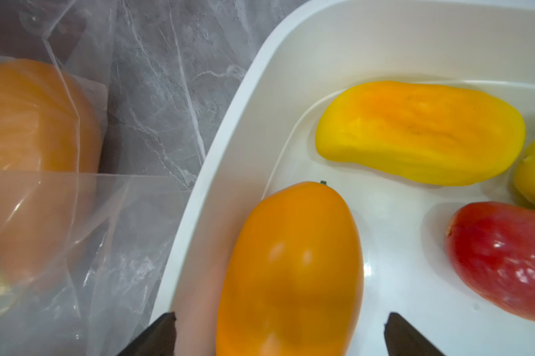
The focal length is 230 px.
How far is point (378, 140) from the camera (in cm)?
14.7
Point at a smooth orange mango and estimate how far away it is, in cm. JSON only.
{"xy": [292, 288], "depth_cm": 11.9}
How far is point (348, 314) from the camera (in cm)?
12.8
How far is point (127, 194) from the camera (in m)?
0.211
